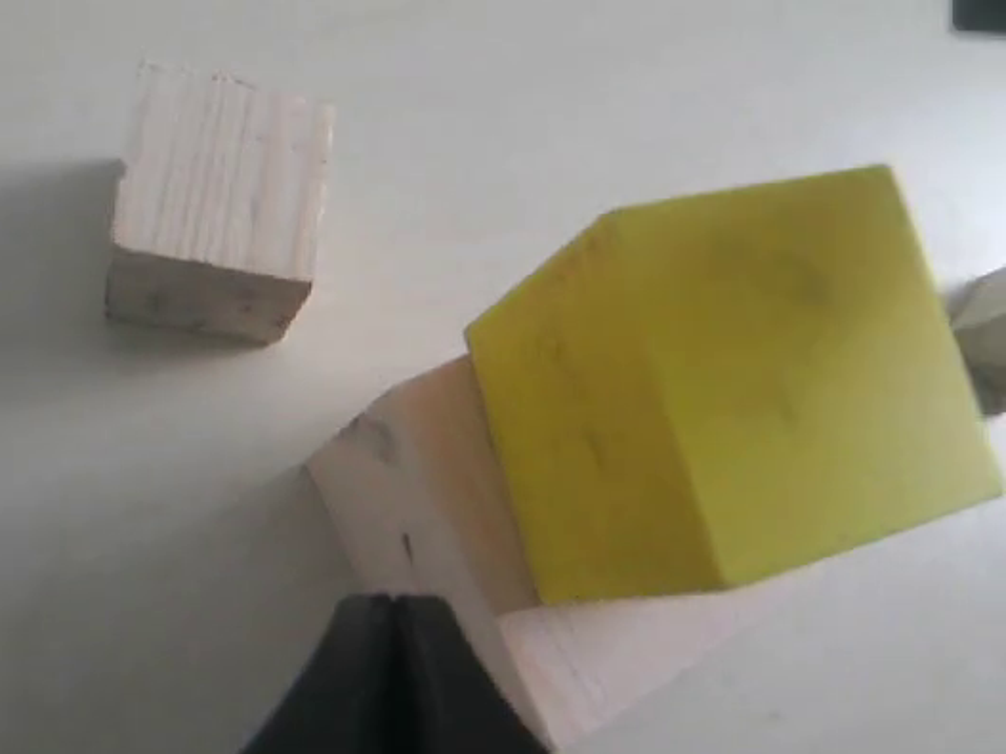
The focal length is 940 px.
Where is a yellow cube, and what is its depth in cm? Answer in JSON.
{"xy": [728, 396], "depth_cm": 13.8}
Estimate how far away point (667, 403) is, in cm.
13.5
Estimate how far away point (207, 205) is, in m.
0.23
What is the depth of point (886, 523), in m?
0.14
